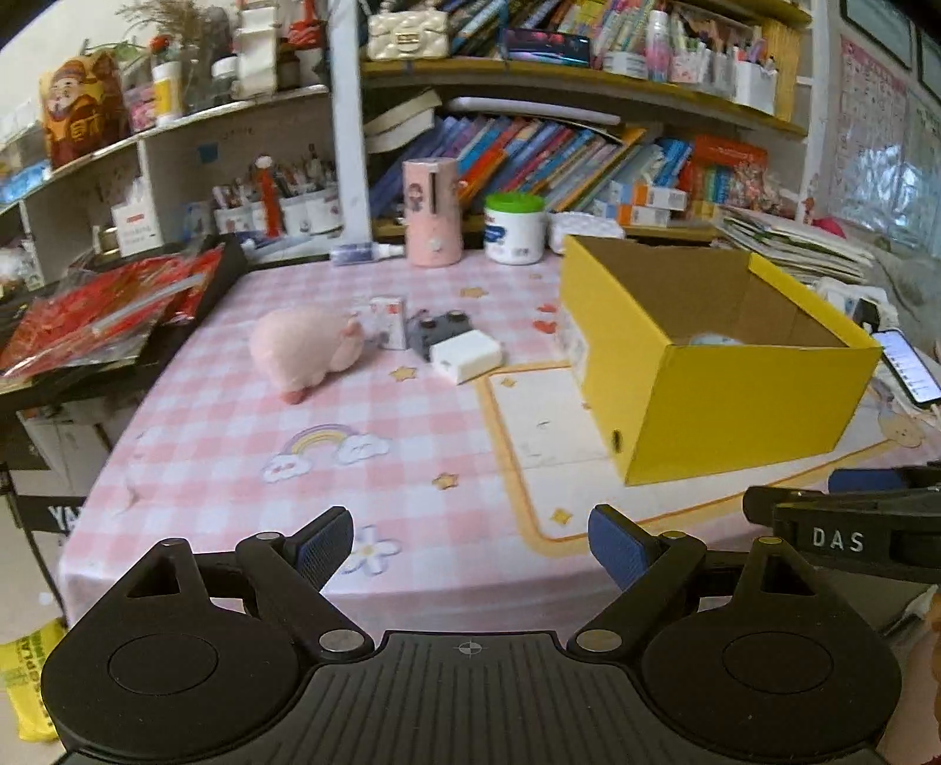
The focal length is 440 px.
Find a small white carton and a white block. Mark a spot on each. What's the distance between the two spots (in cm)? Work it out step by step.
Small white carton: at (390, 323), depth: about 43.8 cm
White block: at (466, 355), depth: about 40.4 cm
Gap in the image plane: about 8.7 cm
Depth gap = 43.8 - 40.4 = 3.4 cm
Straight-line distance = sqrt(gap in the image plane^2 + depth gap^2) = sqrt(8.7^2 + 3.4^2) = 9.3 cm
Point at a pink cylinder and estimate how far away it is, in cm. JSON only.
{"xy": [431, 212], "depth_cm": 59.8}
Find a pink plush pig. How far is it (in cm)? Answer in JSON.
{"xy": [303, 351], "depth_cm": 36.8}
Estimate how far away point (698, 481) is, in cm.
30.8
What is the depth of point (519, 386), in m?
0.406
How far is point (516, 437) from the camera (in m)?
0.351
